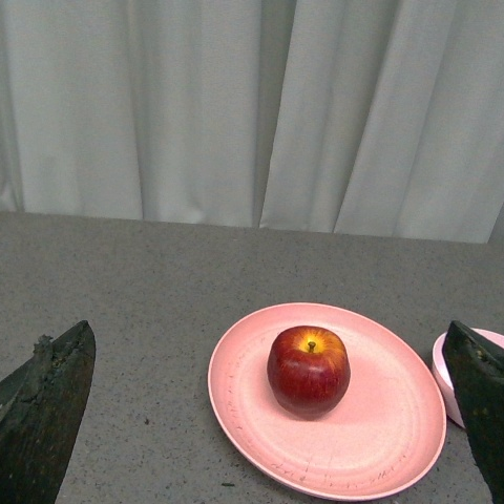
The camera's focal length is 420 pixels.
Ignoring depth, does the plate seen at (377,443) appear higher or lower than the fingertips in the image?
lower
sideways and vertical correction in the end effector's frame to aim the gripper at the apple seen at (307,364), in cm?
right: 6.0 cm, down: 19.5 cm
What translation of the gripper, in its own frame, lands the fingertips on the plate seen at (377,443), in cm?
right: 12.8 cm, down: 27.0 cm, forward: 16.5 cm
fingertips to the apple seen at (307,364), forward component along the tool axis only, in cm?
18.9 cm
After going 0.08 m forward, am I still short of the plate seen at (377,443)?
yep
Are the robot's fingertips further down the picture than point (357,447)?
nope
